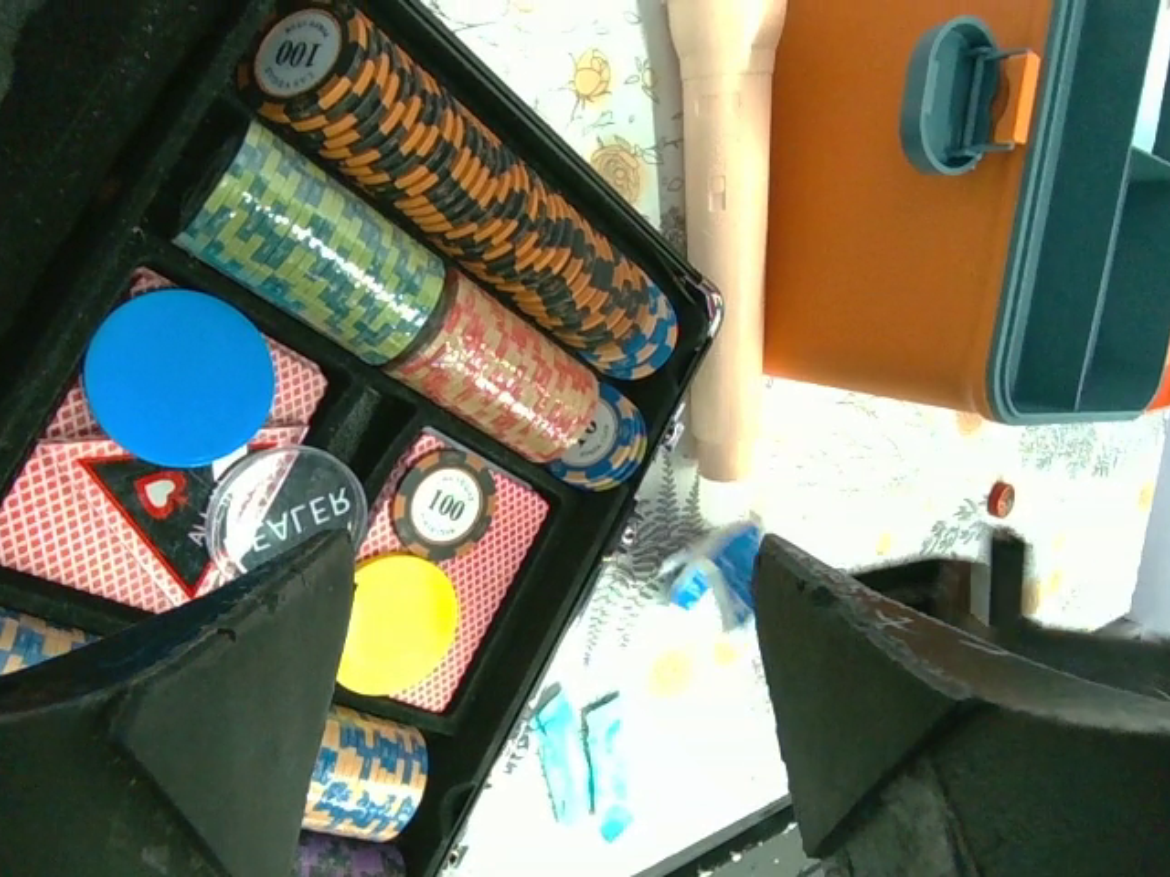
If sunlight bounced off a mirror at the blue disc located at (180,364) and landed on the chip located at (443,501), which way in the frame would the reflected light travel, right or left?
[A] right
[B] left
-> A
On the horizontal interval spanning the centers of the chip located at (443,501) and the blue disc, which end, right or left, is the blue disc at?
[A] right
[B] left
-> B
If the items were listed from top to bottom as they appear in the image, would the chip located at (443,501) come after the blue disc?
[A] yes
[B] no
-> A
